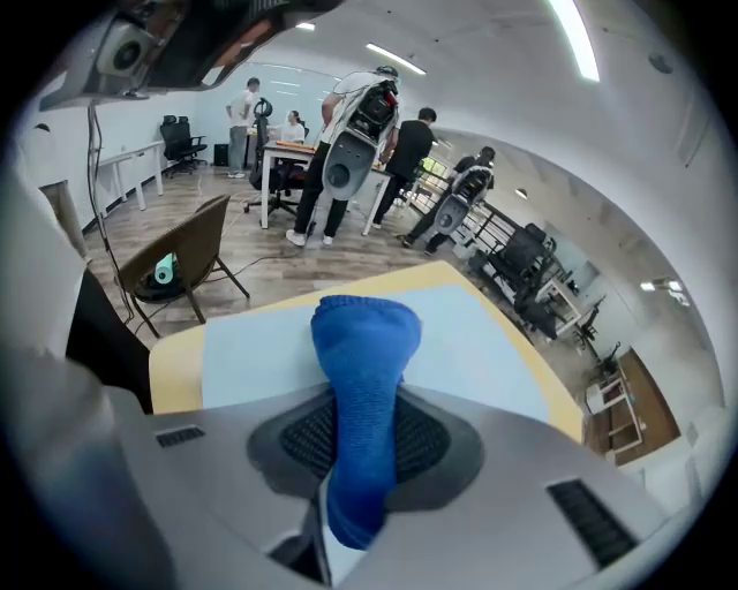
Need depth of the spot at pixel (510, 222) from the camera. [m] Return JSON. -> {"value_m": 2.52}
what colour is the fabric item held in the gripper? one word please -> blue
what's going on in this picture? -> a gripper is holding a blue sock-like piece of fabric over a table in a bright office-like room, with several people standing or sitting around desks in the background.
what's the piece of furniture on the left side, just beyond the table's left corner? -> it's a brown chair with thin dark legs.
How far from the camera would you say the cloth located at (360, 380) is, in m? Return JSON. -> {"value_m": 0.09}
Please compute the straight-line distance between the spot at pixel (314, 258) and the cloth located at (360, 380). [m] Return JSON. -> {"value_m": 1.57}
